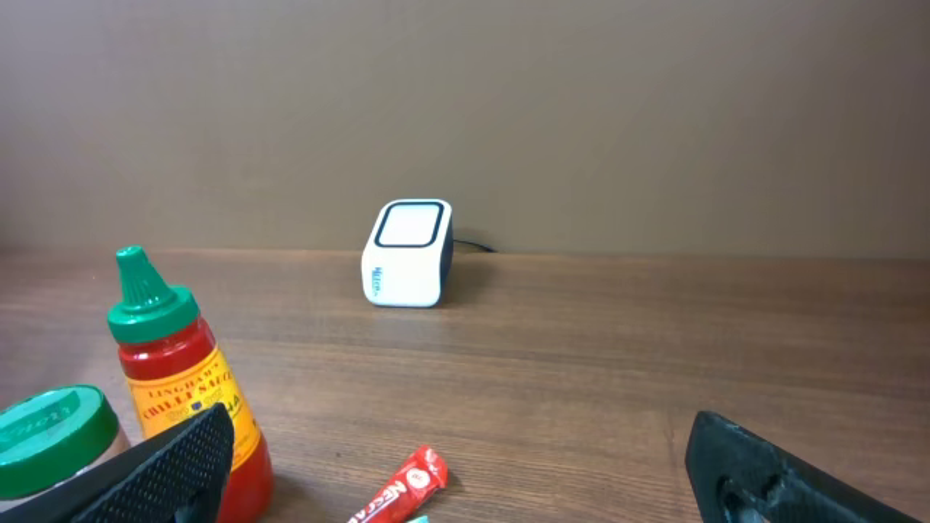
To bring the camera into contact with one of the jar lid or the scanner, which needs more travel? The scanner.
If the camera pans right, does the jar lid leave the frame later or earlier than whatever is at the centre right now? Earlier.
If the two objects were slid sideways until they lined up along the camera's line of sight, which would block the other from view, the scanner or the sachet at column 395, row 499? The sachet.
Would a small leftward step of the gripper, as seen by the wrist camera, shrink its side-to-side gap to the scanner? Yes.
Which direction, left or right, should a viewer glance to move from the sachet at column 395, row 499 over to the jar lid in this picture? Left.
Viewing this photo on a small screen that starts at the top and scrolls down, which of the sachet at column 395, row 499 or the bottle at column 183, row 385 comes into view first? The bottle.
